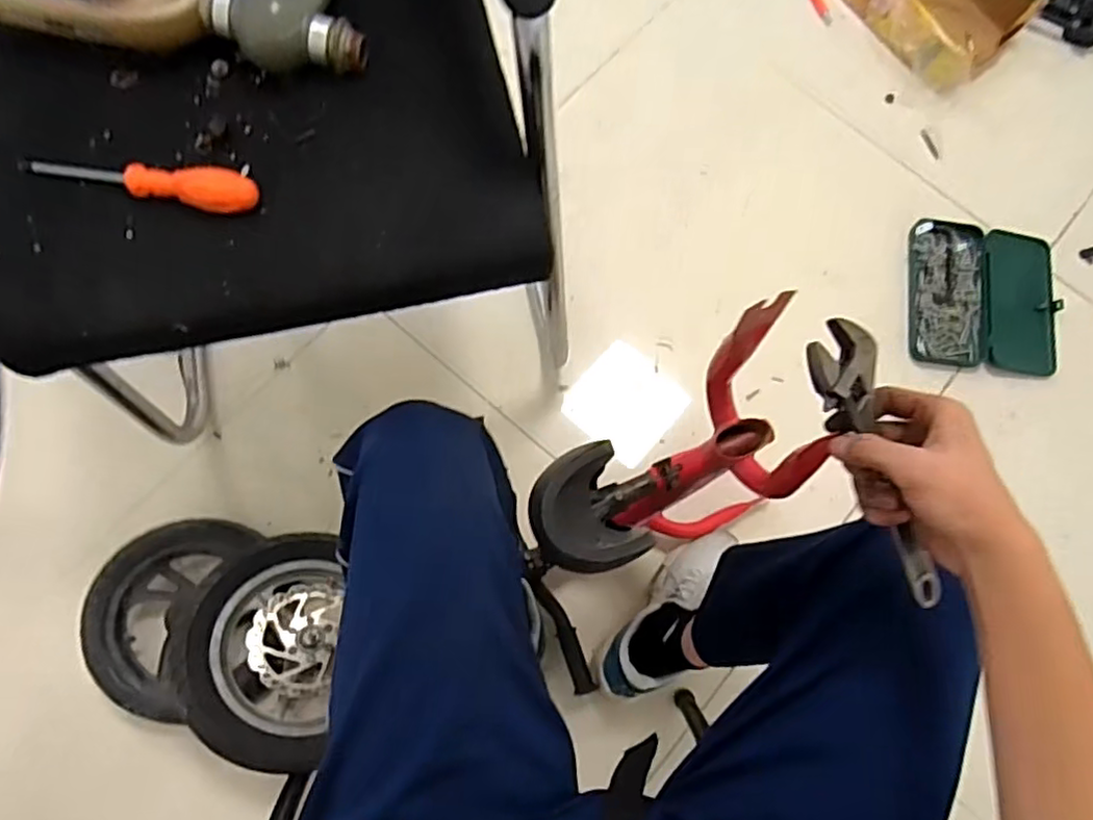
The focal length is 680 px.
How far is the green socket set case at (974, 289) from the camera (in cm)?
111.6
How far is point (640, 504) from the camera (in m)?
0.486
